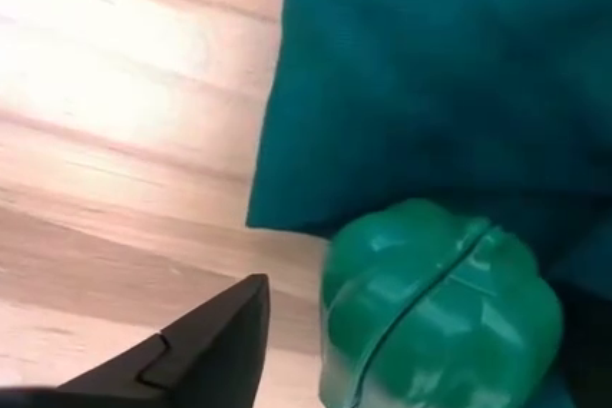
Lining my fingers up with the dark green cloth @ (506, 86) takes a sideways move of 1.9 centimetres right.
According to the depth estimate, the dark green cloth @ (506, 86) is 9.1 centimetres from the camera.
